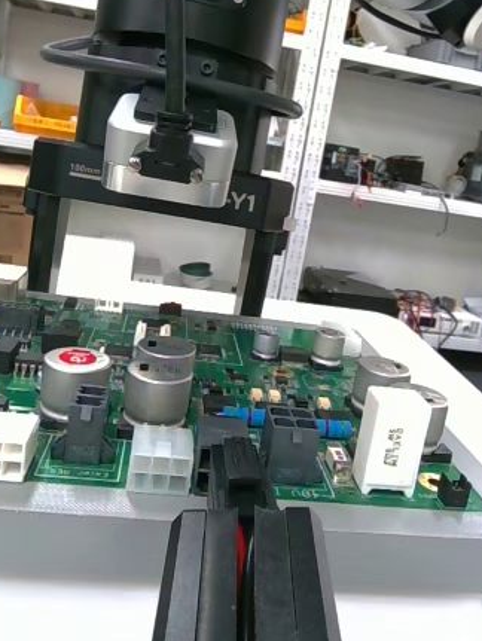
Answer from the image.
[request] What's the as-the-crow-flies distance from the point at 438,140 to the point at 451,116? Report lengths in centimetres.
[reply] 14
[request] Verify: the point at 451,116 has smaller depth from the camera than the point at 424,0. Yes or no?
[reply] No.
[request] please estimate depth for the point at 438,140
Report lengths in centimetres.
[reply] 289
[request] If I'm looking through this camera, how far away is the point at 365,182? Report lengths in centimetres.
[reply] 262
